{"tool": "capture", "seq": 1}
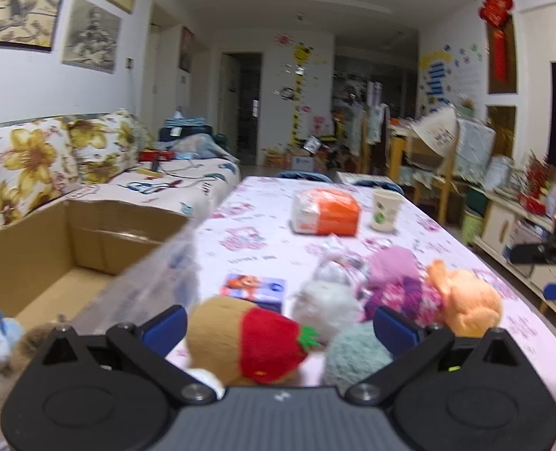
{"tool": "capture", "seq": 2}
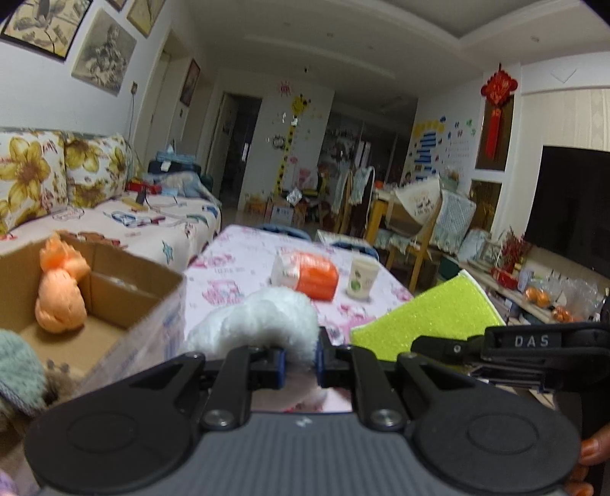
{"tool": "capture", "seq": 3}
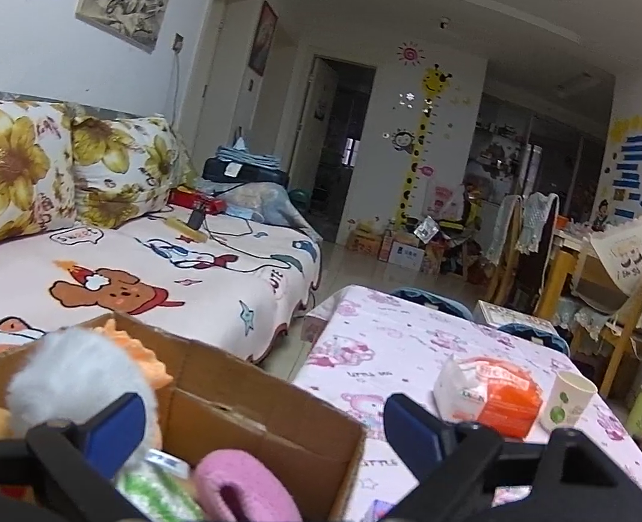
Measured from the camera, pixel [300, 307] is 142.3 centimeters away.
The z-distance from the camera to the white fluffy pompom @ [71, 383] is 14.8 centimeters.
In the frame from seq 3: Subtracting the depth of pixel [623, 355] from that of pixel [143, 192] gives -45.1 centimeters.
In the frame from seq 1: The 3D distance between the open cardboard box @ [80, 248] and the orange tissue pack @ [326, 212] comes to 39.0 centimeters.
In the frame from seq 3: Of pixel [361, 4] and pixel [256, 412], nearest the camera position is pixel [256, 412].
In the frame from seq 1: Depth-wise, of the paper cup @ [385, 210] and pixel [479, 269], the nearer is pixel [479, 269].
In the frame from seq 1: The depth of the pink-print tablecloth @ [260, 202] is 68.7 centimeters.
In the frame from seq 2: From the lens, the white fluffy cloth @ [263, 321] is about 11.1 centimeters away.
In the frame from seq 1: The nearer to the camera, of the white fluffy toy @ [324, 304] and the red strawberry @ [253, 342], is the red strawberry.
